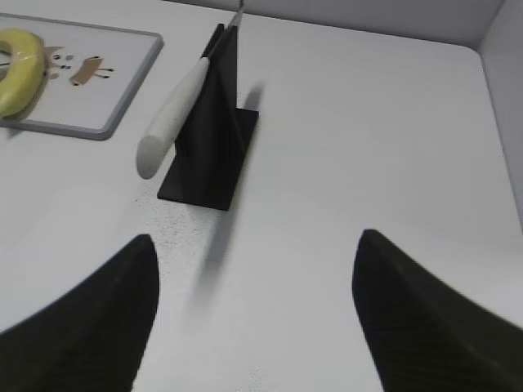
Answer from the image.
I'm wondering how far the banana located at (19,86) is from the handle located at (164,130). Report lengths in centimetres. 30.1
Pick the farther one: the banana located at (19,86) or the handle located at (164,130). banana
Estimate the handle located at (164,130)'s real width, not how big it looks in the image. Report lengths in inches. 0.8
